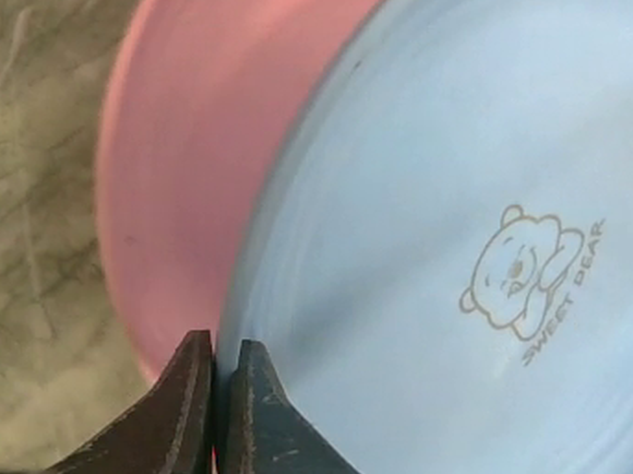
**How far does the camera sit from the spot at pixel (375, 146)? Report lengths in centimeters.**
It's 15.1 cm away.

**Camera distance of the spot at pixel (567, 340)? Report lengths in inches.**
It's roughly 8.4 in from the lens.

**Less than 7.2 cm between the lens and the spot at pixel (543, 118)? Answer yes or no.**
no

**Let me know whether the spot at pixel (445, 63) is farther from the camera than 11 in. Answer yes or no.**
no

